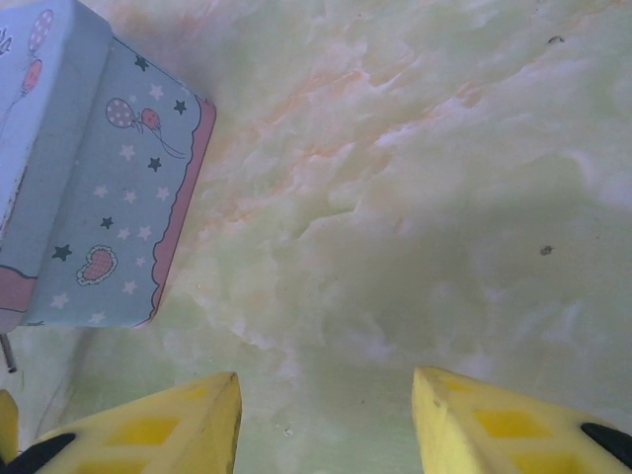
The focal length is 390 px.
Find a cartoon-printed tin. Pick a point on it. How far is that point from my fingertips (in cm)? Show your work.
Where the fingertips would meet: at (325, 388), depth ≈ 9.3 cm
Cartoon-printed tin: at (106, 135), depth ≈ 15.7 cm
Ahead = object depth - fingertip depth = 15.7 - 9.3 = 6.4 cm
Right of the fingertips ≈ -8.9 cm
Down from the fingertips ≈ -7.8 cm
Distance = √(ahead² + right² + down²) = √(6.4² + (-8.9)² + (-7.8)²) = 13.5 cm
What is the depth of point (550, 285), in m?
0.12
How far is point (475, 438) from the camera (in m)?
0.06
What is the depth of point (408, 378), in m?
0.13
